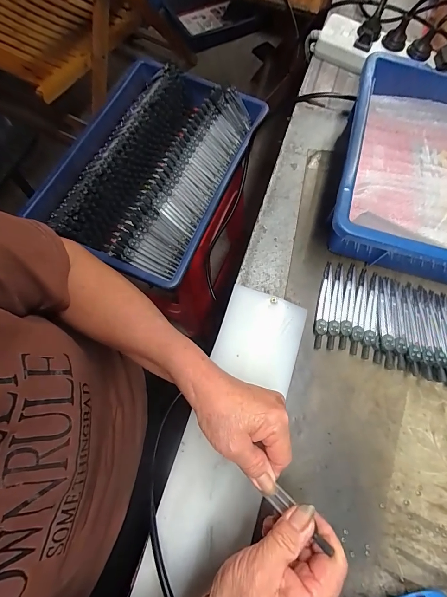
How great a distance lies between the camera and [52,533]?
0.237 metres

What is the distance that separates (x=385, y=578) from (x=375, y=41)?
678mm

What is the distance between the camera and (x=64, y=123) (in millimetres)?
1035

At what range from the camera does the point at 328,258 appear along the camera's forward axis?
40.7 cm

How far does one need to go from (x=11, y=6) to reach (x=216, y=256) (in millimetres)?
893

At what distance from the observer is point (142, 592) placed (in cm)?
28.1

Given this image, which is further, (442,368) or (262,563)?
(442,368)

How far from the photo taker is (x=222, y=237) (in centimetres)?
107.8

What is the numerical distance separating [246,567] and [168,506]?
0.117 m

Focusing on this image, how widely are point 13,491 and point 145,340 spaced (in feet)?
0.445

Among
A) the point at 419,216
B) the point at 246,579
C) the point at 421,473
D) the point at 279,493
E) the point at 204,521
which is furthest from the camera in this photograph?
the point at 419,216

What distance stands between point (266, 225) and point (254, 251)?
4.3 centimetres

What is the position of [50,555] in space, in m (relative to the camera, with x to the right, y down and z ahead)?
(-0.129, 0.193, 0.236)

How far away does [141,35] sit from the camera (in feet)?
3.976

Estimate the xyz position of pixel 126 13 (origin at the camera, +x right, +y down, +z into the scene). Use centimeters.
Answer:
(-27.6, -80.9, 89.6)

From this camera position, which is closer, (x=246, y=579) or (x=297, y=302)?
(x=246, y=579)

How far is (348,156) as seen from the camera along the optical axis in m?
0.367

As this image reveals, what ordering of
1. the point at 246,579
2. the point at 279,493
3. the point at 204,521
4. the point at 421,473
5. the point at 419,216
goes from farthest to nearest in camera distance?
the point at 419,216, the point at 421,473, the point at 204,521, the point at 279,493, the point at 246,579

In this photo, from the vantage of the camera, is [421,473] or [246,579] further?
[421,473]

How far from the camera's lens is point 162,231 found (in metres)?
0.513

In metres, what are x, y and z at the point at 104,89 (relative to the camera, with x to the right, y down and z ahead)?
(-0.380, -0.663, 1.003)

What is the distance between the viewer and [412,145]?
17.95 inches

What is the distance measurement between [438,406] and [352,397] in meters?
0.101
